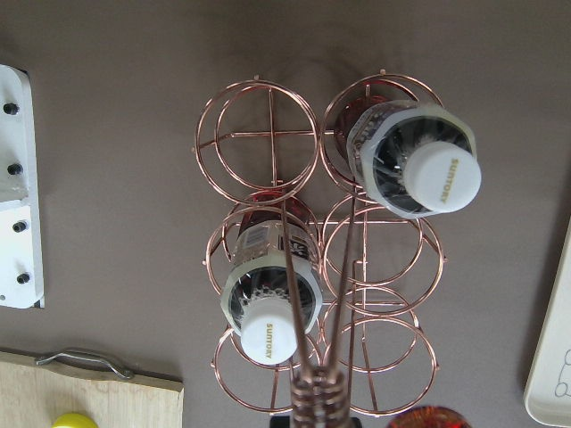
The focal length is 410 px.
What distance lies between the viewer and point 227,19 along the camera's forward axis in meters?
0.37

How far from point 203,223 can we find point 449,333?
11.13 inches

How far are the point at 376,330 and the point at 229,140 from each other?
9.89 inches

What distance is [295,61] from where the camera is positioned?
375 mm

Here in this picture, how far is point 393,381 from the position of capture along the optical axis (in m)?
0.46

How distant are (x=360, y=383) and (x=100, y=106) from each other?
0.40m

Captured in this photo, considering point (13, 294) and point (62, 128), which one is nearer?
point (62, 128)

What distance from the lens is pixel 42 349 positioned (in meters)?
0.49

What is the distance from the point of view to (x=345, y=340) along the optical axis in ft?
1.48

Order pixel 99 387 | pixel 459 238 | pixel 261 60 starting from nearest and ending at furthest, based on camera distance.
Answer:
pixel 261 60
pixel 459 238
pixel 99 387

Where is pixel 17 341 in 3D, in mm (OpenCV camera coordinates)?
(-319, 148, 490)

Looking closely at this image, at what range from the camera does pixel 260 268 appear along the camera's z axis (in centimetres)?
25.2

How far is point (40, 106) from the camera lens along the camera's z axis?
40.8 cm

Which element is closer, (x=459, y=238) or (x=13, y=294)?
(x=459, y=238)

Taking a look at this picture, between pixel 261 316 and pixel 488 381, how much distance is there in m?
0.35

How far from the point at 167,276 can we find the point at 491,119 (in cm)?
35.7

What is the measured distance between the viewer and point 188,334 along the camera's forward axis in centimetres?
46.6

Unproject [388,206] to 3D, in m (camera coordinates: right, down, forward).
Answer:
(0.058, -0.006, 0.236)

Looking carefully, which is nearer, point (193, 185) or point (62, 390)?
point (193, 185)

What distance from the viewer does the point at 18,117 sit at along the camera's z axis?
402mm

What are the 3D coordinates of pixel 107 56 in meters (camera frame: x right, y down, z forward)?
(-0.167, -0.150, 0.388)

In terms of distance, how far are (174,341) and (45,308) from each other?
0.500 feet

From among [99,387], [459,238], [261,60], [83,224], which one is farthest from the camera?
[99,387]
